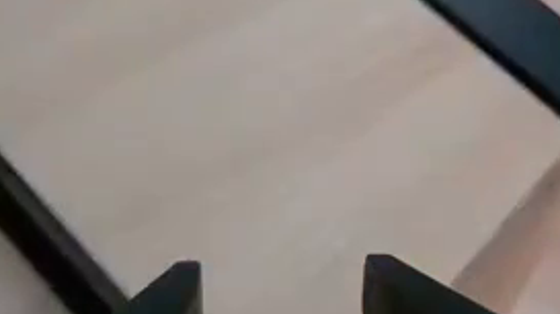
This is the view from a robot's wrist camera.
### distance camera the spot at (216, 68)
Roughly 23.2 cm from the viewpoint.

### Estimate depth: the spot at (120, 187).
It's roughly 19.3 cm from the lens.

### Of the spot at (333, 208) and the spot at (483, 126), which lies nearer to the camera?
The spot at (333, 208) is closest.

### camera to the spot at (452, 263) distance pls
Around 21.7 cm.

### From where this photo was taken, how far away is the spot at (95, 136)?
I'd say 20.1 cm.

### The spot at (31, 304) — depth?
Around 21.0 cm.

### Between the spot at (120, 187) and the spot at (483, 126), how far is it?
Around 14.0 cm.

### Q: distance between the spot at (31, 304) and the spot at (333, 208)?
roughly 10.3 cm

